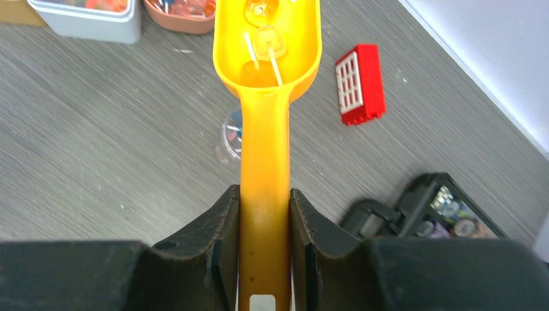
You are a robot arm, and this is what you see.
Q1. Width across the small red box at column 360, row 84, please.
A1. around 0.065 metres

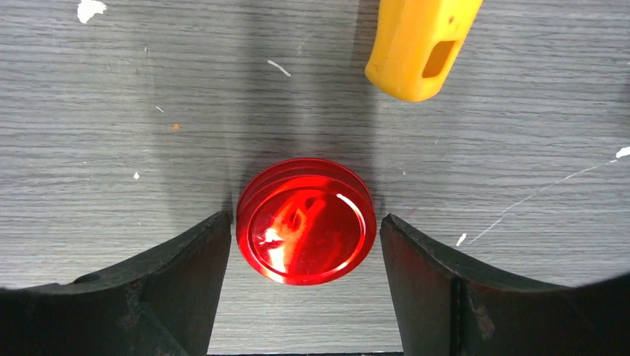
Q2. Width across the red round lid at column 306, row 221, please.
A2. around 0.059 metres

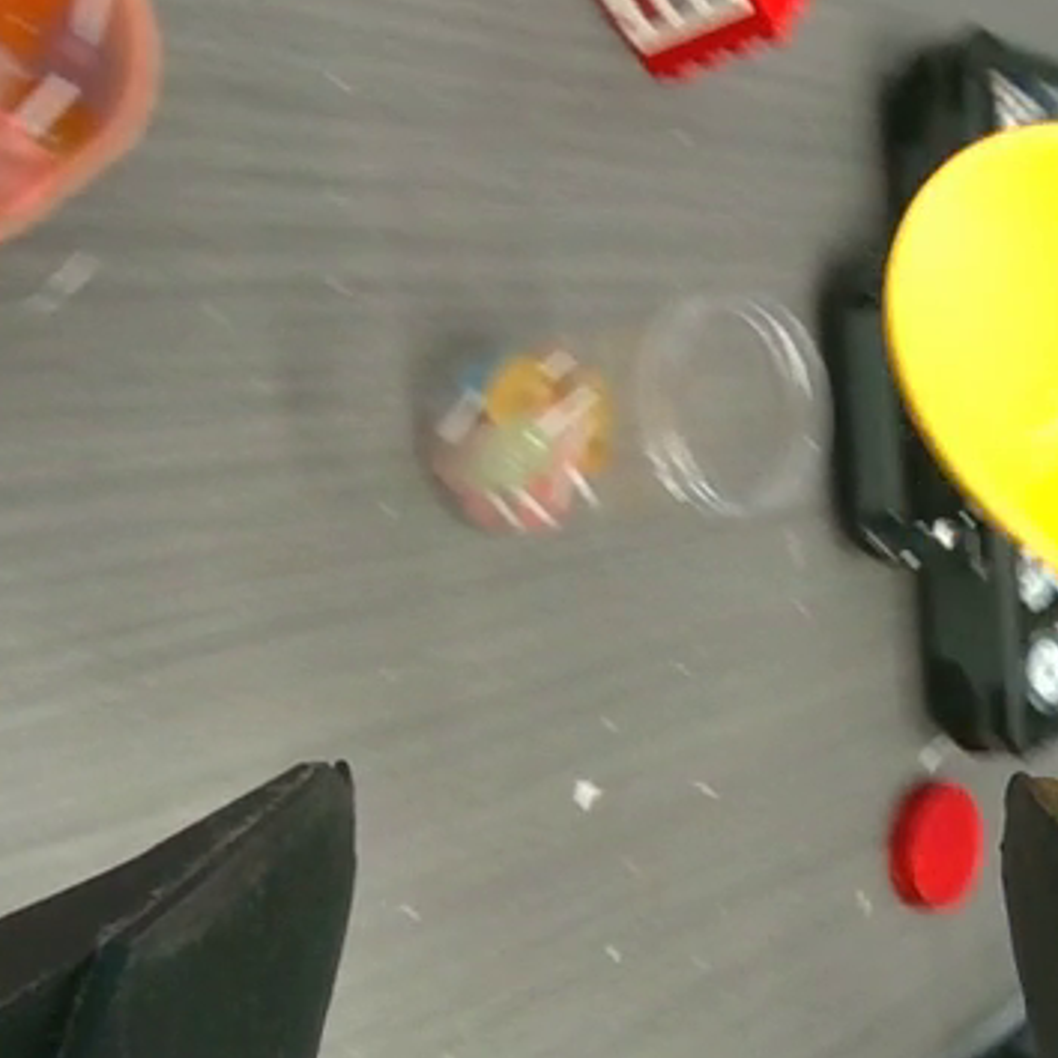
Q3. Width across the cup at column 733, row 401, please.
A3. around 0.070 metres

